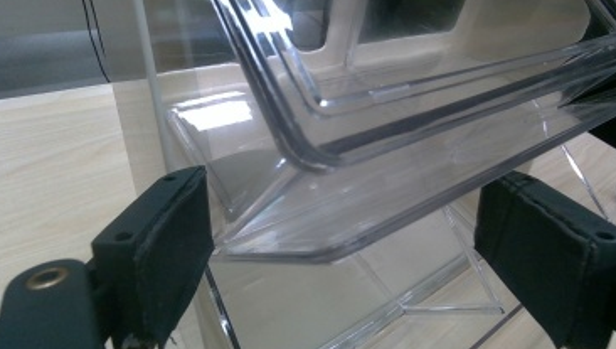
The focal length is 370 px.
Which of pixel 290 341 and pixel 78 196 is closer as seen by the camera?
pixel 290 341

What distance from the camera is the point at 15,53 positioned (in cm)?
128.1

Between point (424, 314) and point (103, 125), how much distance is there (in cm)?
32.6

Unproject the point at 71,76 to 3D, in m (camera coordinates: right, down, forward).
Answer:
(-0.809, -0.334, 1.232)

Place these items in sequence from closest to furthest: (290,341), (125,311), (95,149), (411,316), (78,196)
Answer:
(125,311)
(290,341)
(411,316)
(78,196)
(95,149)

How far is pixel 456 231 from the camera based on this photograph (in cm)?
32.1

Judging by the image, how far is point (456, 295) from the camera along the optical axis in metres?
0.28

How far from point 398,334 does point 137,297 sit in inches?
8.69

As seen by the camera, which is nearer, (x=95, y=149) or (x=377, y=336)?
(x=377, y=336)

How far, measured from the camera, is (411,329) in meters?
0.25

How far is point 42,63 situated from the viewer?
126.2 cm

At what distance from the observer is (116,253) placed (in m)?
0.06

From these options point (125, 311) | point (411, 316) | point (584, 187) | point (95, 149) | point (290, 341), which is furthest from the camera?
point (584, 187)

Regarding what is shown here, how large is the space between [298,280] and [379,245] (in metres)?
0.08

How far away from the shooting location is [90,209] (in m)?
0.28

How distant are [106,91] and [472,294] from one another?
39.7cm

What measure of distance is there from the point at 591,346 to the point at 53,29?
159.2 centimetres

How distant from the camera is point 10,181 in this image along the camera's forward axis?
0.28 metres

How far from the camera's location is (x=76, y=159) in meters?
0.31

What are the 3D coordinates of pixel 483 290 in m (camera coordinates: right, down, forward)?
(0.136, 0.090, 0.283)

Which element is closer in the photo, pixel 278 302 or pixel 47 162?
pixel 278 302

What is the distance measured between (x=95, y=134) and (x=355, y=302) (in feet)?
0.90

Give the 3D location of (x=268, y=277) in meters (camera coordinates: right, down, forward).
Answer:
(-0.028, 0.073, 0.262)
